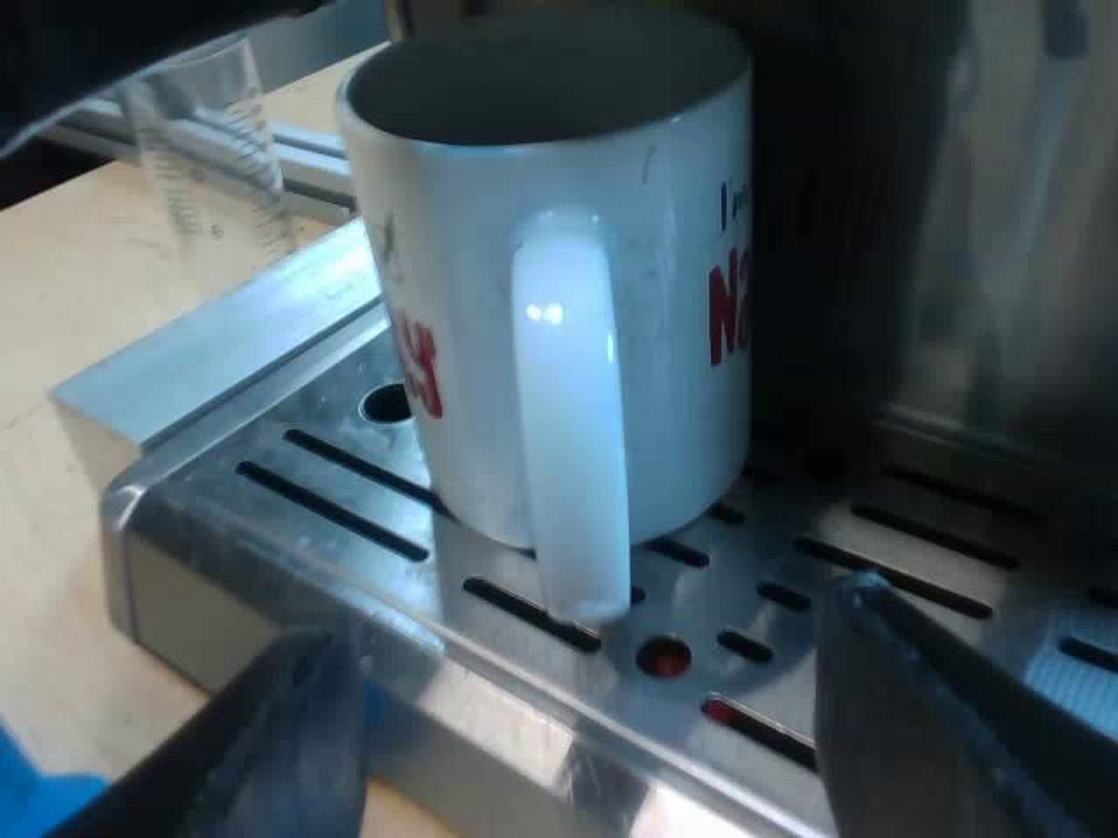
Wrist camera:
If the robot must leave behind whichever item appears nearer the bottom of the photo, which of the mug or the white handle does it take?
The mug.
Pulling the espresso machine at column 937, row 138 toward the side edge of the photo it's closest to: right or left?
Right.
Should a rope on the espresso machine at column 937, row 138 be pulled rightwards to centre it in the frame?
No.
Which side, left or right, should the arm veer to avoid clipping the drip tray at column 289, row 510?
Right.
